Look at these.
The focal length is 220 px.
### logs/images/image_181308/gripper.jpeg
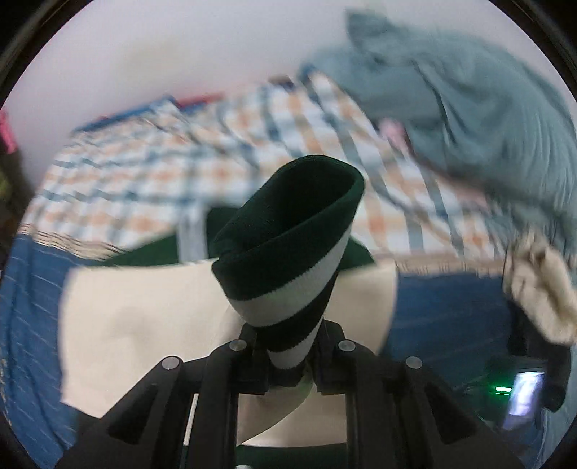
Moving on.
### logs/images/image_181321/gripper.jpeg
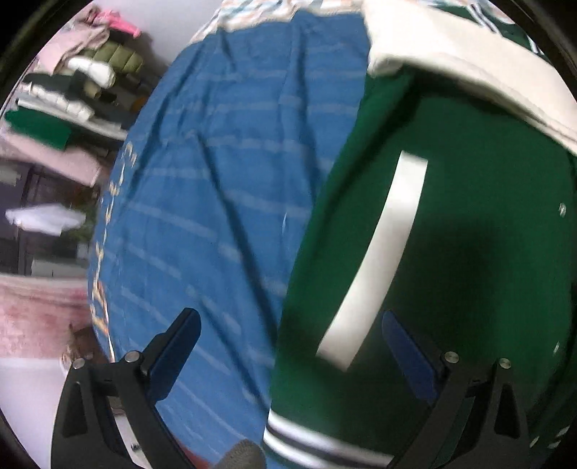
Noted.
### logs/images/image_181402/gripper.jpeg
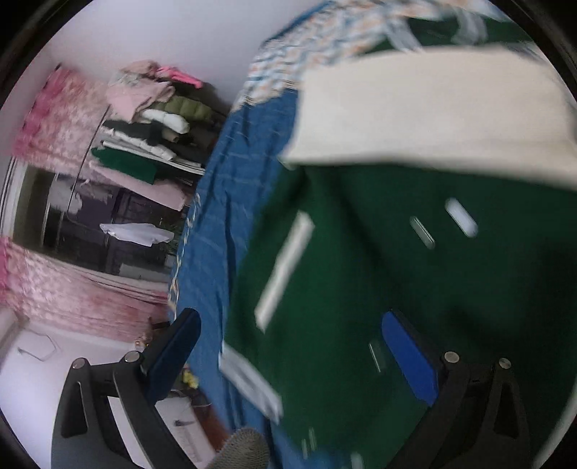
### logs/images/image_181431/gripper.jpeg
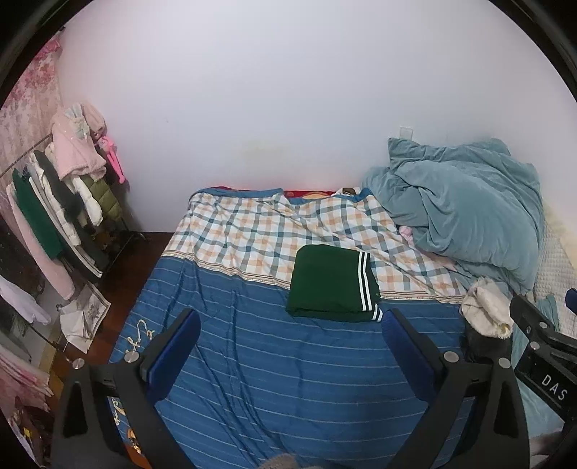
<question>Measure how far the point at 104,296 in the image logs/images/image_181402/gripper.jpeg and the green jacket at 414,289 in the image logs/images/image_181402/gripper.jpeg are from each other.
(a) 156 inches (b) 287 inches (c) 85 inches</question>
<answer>c</answer>
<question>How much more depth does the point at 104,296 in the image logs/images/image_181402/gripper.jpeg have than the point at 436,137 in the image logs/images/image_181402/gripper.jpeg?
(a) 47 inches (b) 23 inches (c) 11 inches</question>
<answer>a</answer>
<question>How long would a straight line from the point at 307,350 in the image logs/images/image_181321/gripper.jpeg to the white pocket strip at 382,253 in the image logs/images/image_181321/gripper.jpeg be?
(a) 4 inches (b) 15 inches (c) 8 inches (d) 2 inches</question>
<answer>a</answer>
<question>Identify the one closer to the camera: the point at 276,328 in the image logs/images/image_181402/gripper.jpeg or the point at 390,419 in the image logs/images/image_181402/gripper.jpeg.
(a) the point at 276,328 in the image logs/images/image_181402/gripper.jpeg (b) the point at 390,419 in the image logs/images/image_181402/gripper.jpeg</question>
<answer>b</answer>
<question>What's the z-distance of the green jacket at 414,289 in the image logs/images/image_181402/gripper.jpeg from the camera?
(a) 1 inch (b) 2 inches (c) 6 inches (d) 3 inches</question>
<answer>c</answer>
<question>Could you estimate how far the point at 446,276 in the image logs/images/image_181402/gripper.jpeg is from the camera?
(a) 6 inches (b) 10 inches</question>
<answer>a</answer>
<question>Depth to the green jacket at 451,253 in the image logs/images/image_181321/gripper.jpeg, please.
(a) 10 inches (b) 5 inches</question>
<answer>b</answer>
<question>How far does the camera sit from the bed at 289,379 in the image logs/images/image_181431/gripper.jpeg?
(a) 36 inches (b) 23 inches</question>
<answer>b</answer>
